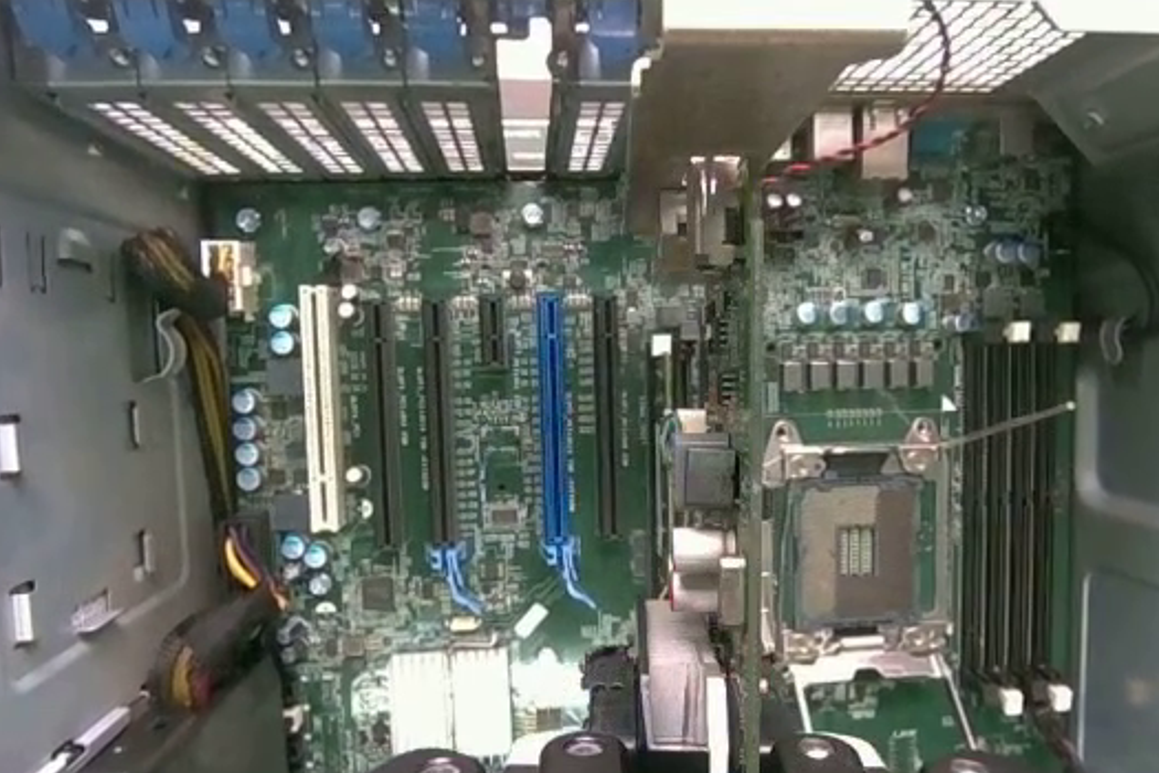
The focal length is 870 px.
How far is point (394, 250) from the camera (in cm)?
31.3
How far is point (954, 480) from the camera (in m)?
0.342
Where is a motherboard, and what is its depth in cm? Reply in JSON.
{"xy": [480, 372], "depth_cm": 31.9}
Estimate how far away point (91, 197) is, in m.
0.232
